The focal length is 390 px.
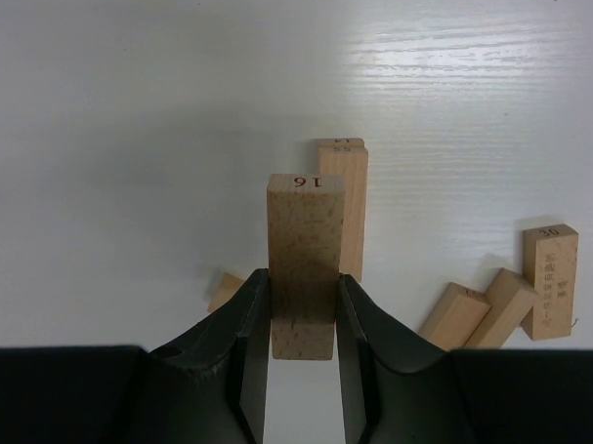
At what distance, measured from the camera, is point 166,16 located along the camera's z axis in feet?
0.638

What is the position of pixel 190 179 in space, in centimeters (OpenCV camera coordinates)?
(-6.2, -2.5, 22.7)

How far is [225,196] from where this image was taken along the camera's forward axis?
0.231 meters

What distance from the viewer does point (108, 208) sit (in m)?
0.238

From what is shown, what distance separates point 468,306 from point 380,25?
171mm

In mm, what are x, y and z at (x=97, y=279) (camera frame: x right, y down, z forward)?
(-133, 39, 259)

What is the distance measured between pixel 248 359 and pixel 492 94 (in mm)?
191

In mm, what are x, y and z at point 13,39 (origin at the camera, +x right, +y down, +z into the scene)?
(-147, -95, 203)

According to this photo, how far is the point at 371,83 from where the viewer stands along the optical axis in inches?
7.91

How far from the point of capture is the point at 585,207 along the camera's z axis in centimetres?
22.0

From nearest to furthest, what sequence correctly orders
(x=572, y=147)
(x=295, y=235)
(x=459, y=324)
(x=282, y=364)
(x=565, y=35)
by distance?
(x=295, y=235) → (x=565, y=35) → (x=572, y=147) → (x=459, y=324) → (x=282, y=364)

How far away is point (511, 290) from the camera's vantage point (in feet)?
0.739

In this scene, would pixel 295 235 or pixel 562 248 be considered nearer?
pixel 295 235

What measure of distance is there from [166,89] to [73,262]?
133mm

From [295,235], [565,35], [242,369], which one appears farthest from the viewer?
[565,35]

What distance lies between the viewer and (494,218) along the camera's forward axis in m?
0.226

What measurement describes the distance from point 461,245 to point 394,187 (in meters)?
0.058

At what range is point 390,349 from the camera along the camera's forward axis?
0.073 meters

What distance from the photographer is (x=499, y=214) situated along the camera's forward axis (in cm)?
22.5

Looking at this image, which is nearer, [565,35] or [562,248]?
[565,35]

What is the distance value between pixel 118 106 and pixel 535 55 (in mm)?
222

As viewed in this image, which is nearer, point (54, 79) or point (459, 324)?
point (54, 79)

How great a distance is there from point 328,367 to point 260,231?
0.117 meters
